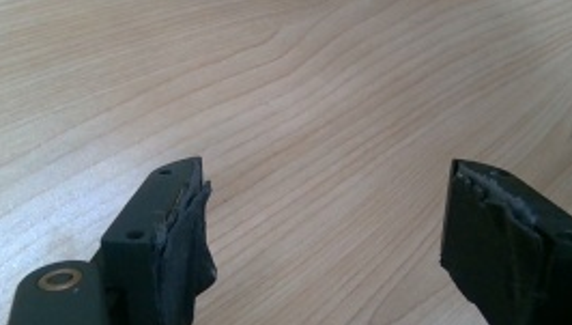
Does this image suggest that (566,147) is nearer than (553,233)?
No

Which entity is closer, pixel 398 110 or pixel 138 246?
pixel 138 246

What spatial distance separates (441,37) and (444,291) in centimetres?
14.5

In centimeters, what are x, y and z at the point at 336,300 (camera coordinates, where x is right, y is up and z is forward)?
(2.0, -5.4, 17.9)

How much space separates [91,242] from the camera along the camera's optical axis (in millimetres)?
154

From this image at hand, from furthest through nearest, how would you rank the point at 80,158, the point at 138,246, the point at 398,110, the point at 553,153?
the point at 553,153 → the point at 398,110 → the point at 80,158 → the point at 138,246

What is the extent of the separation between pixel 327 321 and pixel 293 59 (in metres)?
0.118

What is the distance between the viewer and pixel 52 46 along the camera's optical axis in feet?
0.584

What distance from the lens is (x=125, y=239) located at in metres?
0.070

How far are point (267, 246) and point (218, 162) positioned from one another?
38mm

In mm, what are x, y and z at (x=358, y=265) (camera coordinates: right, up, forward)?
(29, -42, 189)

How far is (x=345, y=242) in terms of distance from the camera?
19.1 centimetres

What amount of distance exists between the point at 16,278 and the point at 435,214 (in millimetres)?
170

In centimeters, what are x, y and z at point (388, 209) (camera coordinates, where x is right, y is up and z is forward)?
(4.5, -2.1, 20.6)

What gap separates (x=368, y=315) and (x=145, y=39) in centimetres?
14.4

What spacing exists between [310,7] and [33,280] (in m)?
0.202

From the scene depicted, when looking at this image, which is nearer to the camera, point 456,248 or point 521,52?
point 456,248

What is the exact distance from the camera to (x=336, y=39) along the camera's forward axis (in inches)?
9.31

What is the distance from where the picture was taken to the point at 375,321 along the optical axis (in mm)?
181

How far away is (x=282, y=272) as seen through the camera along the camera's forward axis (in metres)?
0.175

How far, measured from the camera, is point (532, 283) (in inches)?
2.96

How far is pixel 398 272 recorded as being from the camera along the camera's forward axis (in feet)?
0.639

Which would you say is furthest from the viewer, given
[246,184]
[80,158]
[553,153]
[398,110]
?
[553,153]
